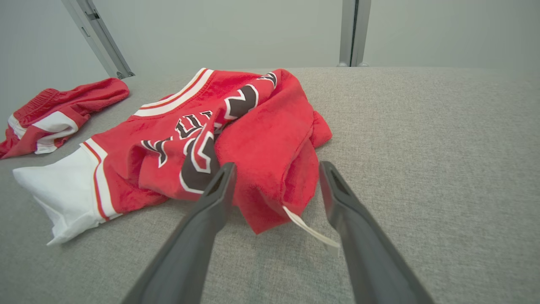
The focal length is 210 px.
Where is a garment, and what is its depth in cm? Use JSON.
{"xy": [149, 161], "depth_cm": 17.8}
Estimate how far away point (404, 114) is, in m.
0.24
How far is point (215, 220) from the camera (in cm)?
8.1
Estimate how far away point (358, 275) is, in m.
0.06
